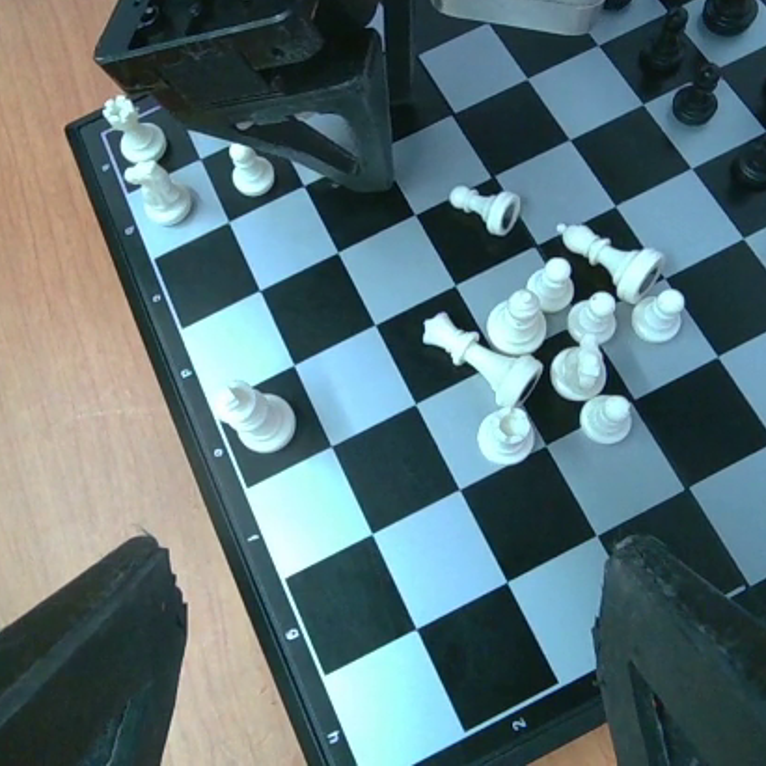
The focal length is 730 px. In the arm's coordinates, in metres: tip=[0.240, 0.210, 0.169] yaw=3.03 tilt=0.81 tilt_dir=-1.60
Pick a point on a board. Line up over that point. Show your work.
Board: pixel (422, 580)
Going straight down, the gripper lands at: (428, 583)
Error right in the picture ≈ -0.002 m
Error up in the picture ≈ 0.001 m
Picture right, in the arm's axes = (cos(yaw), sin(yaw)) = (cos(3.03), sin(3.03)) = (-0.994, 0.111)
Picture up, in the arm's axes = (-sin(yaw), cos(yaw)) = (-0.111, -0.994)
Move = error right × picture right + error up × picture up = -0.002 × (-0.994, 0.111) + 0.001 × (-0.111, -0.994) = (0.002, -0.001) m
Goal = tip + move = (0.240, 0.210) + (0.002, -0.001) = (0.242, 0.209) m
Length of the move = √(0.002² + (-0.001)²) = 0.002 m
Already lined up (within 0.02 m)? 0.002 < 0.02, so yes
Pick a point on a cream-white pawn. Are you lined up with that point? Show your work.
Cream-white pawn: pixel (259, 416)
Going straight down, the gripper lands at: (428, 583)
Error right in the picture ≈ -0.052 m
Error up in the picture ≈ 0.050 m
Picture right, in the arm's axes = (cos(yaw), sin(yaw)) = (cos(3.03), sin(3.03)) = (-0.994, 0.111)
Picture up, in the arm's axes = (-sin(yaw), cos(yaw)) = (-0.111, -0.994)
Move = error right × picture right + error up × picture up = -0.052 × (-0.994, 0.111) + 0.050 × (-0.111, -0.994) = (0.046, -0.055) m
Goal = tip + move = (0.240, 0.210) + (0.046, -0.055) = (0.286, 0.155) m
Length of the move = √(0.046² + (-0.055)²) = 0.072 m
Lined up (within 0.02 m)? 0.072 ≥ 0.02, so no
